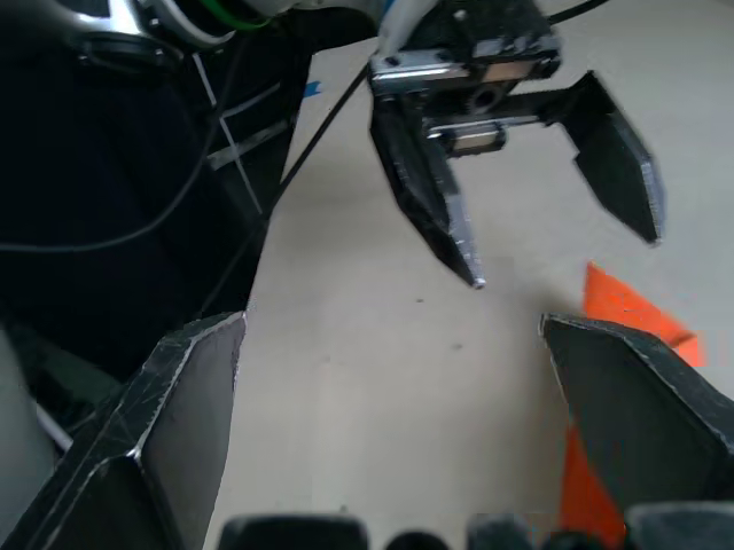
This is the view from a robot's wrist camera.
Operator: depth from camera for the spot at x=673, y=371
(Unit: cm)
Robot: 6.7 cm
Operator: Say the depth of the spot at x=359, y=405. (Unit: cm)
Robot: 20.2 cm
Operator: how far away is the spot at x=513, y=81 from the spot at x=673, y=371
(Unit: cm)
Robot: 13.5 cm
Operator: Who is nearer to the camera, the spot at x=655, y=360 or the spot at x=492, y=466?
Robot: The spot at x=655, y=360
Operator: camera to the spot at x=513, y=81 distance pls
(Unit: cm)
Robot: 17.0 cm
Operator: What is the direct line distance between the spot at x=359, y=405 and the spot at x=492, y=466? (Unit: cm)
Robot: 6.3 cm
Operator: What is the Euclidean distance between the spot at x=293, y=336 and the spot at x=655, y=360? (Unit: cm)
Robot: 19.5 cm
